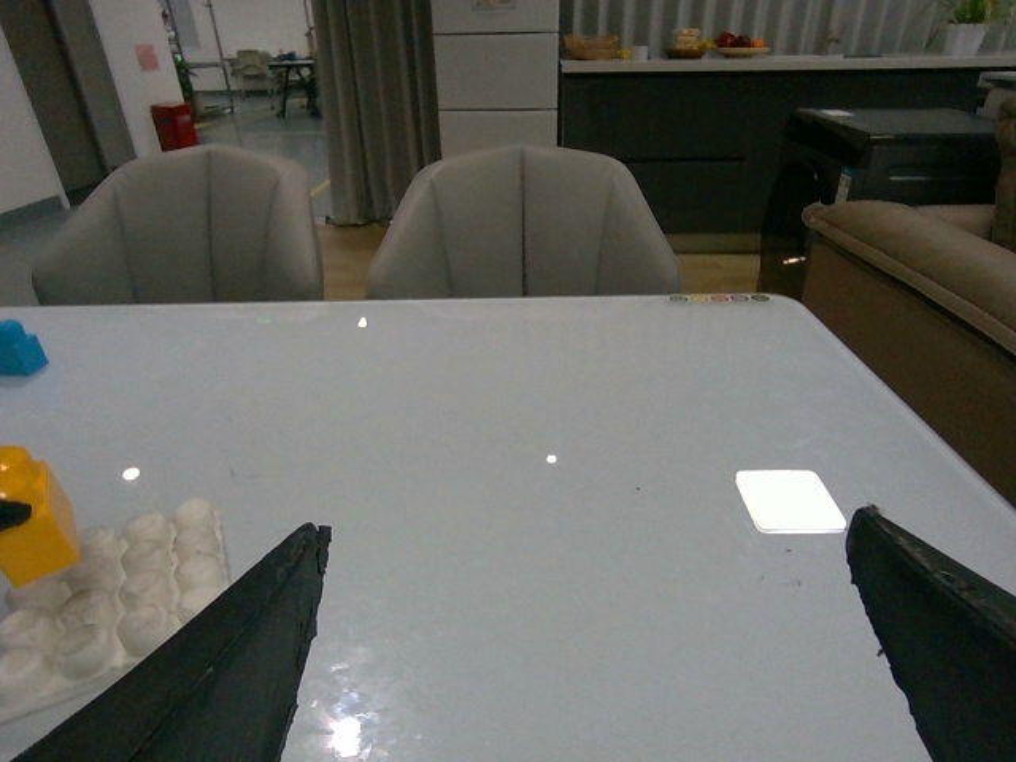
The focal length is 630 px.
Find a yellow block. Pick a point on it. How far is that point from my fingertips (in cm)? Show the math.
Where the fingertips would meet: pixel (558, 530), depth ≈ 10.0 cm
Yellow block: pixel (37, 548), depth ≈ 34.1 cm
Ahead = object depth − fingertip depth = 34.1 − 10.0 = 24.1 cm
Right of the fingertips ≈ -26.5 cm
Down from the fingertips ≈ 6.5 cm
Total distance = √(ahead² + right² + down²) = √(24.1² + (-26.5)² + 6.5²) = 36.4 cm
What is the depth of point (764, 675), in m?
0.38
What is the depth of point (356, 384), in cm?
69.3
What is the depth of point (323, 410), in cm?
64.6
